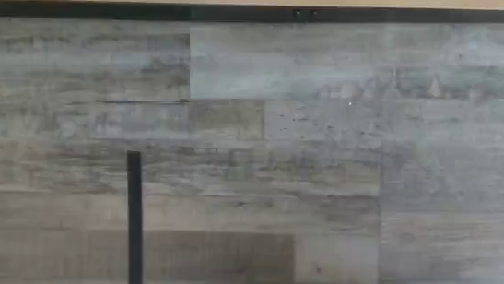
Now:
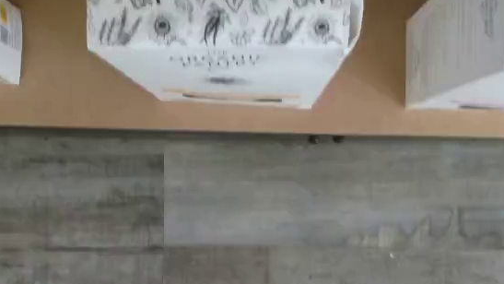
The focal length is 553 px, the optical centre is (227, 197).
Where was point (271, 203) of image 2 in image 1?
[266, 68]
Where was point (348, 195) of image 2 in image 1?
[320, 61]
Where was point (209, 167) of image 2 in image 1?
[222, 42]
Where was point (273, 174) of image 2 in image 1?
[267, 47]
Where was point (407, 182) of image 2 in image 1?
[361, 51]
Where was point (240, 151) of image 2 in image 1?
[244, 31]
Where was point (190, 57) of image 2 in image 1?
out of view
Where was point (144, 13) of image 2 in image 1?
out of view
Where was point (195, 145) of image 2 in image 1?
[212, 26]
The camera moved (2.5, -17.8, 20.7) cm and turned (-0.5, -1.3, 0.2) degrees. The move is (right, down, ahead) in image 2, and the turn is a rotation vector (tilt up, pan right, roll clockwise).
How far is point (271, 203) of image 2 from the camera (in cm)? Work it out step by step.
Same point in image 1: (266, 68)
Lens distortion: small
Without the rotation = (266, 68) rotated by (0.5, 1.3, -0.2) degrees = (278, 62)
Shift in y = 62 - 203 = -141 px
Pixels from centre = 62 - 197 = -135 px
Depth = (focal length * move down - pixels from centre * move ahead) / shift = (553 * (-17.8) - (-135) * 20.7) / (-141) = (-9843.4 - (-2794.5)) / (-141) = -7048.9 / (-141) = 50.0 cm
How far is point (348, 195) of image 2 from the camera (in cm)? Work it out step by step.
Same point in image 1: (320, 61)
Lens distortion: small
Without the rotation = (320, 61) rotated by (0.5, 1.3, -0.2) degrees = (333, 55)
Shift in y = 55 - 195 = -140 px
Pixels from centre = 55 - 197 = -142 px
Depth = (focal length * move down - pixels from centre * move ahead) / shift = (553 * (-17.8) - (-142) * 20.7) / (-140) = (-9843.4 - (-2939.4)) / (-140) = -6904 / (-140) = 49.3 cm
